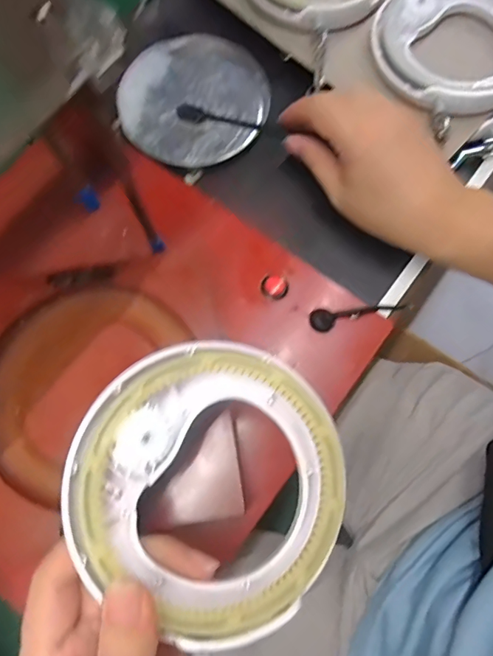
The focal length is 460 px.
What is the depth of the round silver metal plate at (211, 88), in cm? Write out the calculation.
Edge pixels: (116, 101), (270, 101)
Physical size ≈ 13.7 cm
Size in the image = 270 − 116 = 154 px
Distance from the camera = focal length × physical size ÷ size in the image = 460 × 13.7 ÷ 154 = 40.9 cm
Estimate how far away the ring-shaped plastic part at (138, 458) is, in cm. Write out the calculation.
Edge pixels: (202, 340), (202, 652)
Physical size ≈ 14.9 cm
Size in the image = 652 − 340 = 312 px
Distance from the camera = focal length × physical size ÷ size in the image = 460 × 14.9 ÷ 312 = 22.0 cm
